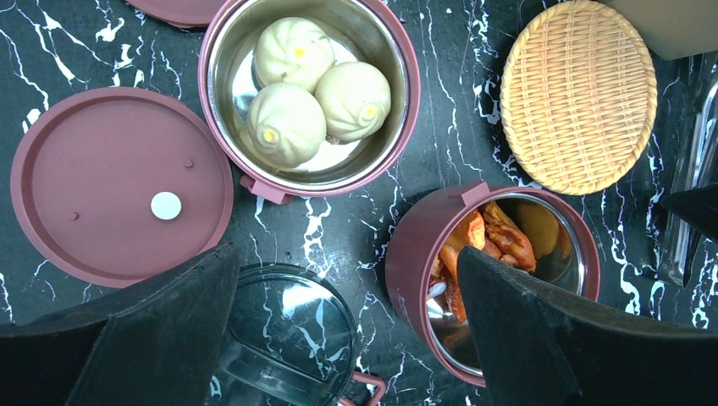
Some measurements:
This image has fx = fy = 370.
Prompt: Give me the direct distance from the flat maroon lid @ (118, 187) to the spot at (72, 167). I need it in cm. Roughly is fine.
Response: 3 cm

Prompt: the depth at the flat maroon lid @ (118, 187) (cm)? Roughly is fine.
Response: 27 cm

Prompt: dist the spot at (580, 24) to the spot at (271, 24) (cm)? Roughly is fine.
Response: 28 cm

